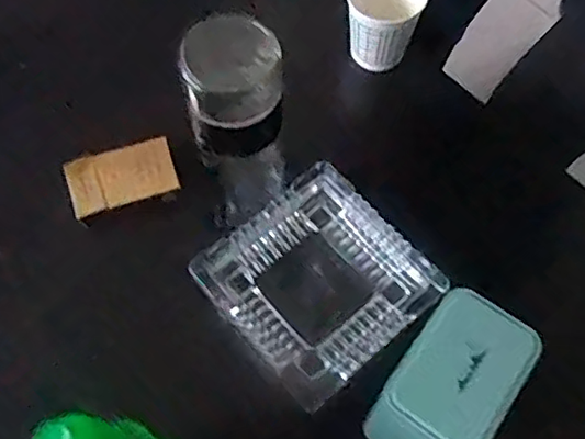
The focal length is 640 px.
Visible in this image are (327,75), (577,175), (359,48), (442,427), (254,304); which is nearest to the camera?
(442,427)

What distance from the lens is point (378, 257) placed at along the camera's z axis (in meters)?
0.53

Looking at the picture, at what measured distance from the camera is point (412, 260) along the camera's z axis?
511mm

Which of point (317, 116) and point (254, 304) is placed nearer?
point (254, 304)

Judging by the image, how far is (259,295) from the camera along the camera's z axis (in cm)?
52.3

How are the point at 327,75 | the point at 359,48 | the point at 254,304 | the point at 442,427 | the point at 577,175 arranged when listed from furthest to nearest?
the point at 577,175, the point at 327,75, the point at 359,48, the point at 254,304, the point at 442,427

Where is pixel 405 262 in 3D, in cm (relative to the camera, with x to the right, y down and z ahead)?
(9.2, 3.5, 51.6)

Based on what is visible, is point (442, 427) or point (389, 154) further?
point (389, 154)

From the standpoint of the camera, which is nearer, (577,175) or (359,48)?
(359,48)

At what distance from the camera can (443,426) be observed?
350mm

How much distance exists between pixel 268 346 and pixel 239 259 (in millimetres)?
76

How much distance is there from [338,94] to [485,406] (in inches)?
17.48

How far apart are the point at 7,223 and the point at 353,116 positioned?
38.5 cm

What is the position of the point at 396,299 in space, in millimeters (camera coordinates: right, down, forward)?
(85, 65, 517)

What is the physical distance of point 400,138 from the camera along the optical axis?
2.399 ft

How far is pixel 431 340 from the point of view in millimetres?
377

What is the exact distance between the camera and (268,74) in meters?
0.40

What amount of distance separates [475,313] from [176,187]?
11.15 inches

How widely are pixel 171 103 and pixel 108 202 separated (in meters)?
0.19

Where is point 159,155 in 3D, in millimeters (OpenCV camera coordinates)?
(-117, -56, 560)

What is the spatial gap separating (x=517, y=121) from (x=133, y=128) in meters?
0.42

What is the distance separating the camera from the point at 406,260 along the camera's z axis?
51.5 centimetres

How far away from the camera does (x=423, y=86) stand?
72.5 centimetres
